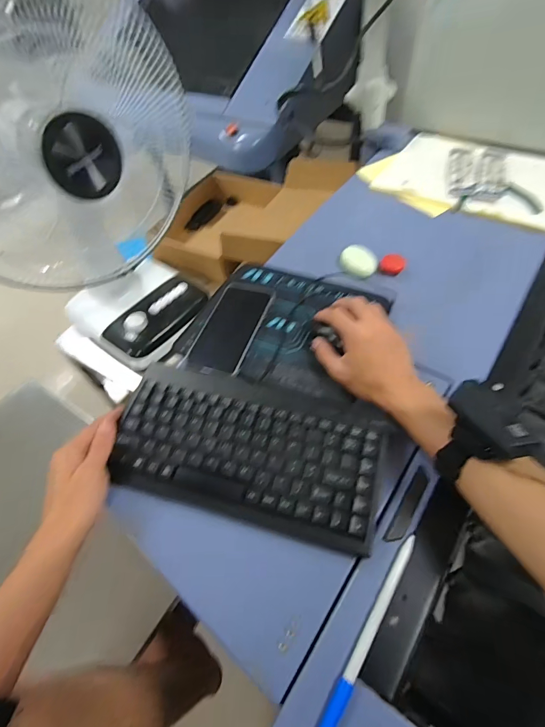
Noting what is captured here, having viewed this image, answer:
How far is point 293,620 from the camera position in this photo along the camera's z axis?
0.32m

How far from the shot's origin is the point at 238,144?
139.3 centimetres

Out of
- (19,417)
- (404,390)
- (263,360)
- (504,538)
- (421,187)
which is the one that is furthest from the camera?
(19,417)

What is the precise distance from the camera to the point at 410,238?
65.2 centimetres

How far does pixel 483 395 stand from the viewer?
31.8 centimetres

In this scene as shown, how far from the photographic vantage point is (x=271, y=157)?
1.45m

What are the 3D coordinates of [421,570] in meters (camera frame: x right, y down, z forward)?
(0.136, 0.188, 0.343)

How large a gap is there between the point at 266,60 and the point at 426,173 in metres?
1.06

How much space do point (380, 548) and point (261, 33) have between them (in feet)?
5.74

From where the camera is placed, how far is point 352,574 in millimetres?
342

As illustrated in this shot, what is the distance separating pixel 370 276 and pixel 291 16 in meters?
1.37

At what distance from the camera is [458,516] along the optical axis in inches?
14.44

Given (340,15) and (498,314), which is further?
(340,15)

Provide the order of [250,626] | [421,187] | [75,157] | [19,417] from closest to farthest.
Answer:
1. [250,626]
2. [75,157]
3. [421,187]
4. [19,417]

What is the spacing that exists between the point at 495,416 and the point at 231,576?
0.26m

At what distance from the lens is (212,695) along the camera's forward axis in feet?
2.11

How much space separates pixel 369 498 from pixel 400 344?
168 millimetres

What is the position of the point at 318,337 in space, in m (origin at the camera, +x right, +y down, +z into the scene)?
(0.058, -0.034, 0.483)

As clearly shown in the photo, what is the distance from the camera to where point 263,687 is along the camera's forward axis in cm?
29.9

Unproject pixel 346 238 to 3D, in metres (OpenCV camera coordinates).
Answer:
(0.131, -0.220, 0.665)

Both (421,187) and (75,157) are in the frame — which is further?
(421,187)

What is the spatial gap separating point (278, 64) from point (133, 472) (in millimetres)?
1558
